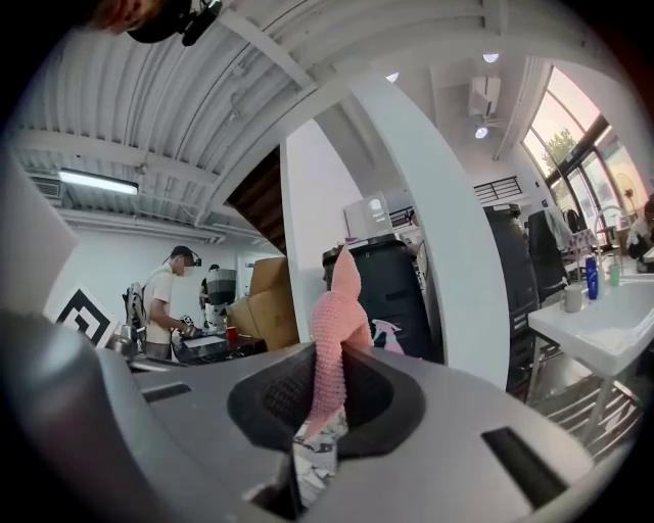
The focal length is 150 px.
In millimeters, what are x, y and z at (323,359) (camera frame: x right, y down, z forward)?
(-4, 59, 89)

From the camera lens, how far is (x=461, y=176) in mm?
367

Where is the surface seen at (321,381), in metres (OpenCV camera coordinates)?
(-0.006, 0.076, 0.087)

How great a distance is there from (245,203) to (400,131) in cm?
238.1

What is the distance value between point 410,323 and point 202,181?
262.1cm

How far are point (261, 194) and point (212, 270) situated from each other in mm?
1277

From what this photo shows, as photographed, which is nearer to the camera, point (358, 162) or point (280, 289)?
point (280, 289)

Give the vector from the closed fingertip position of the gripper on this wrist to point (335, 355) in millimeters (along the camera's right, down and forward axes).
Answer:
(10, 4, -17)

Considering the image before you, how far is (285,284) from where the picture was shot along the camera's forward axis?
1.146 metres

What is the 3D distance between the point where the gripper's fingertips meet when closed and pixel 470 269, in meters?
0.488

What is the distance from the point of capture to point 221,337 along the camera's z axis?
103.7 cm

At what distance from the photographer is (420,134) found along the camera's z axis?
433 millimetres

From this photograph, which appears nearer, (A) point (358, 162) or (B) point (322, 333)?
(B) point (322, 333)

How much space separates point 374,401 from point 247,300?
1003mm

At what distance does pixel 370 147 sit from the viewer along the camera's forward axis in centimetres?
309.7

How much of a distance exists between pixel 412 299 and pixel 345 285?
74.9 centimetres

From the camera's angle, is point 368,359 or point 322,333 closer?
point 368,359

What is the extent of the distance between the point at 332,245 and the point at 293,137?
129.0 centimetres

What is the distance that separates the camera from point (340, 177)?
2.351m

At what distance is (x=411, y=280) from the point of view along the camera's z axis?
0.748 meters

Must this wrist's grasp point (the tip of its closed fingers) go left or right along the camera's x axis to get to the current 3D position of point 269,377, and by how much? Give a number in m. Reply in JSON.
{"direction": "left", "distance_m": 0.020}

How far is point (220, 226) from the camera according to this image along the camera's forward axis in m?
2.458

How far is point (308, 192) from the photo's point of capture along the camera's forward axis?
52.84 inches

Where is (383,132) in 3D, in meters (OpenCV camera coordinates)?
(0.227, -0.567, 0.514)

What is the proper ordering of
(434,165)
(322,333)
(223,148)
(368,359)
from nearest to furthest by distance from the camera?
(368,359) < (322,333) < (434,165) < (223,148)

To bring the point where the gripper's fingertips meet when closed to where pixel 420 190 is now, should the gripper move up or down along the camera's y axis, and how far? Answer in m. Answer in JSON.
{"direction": "up", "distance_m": 0.305}

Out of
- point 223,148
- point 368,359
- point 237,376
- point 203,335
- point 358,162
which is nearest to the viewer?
point 237,376
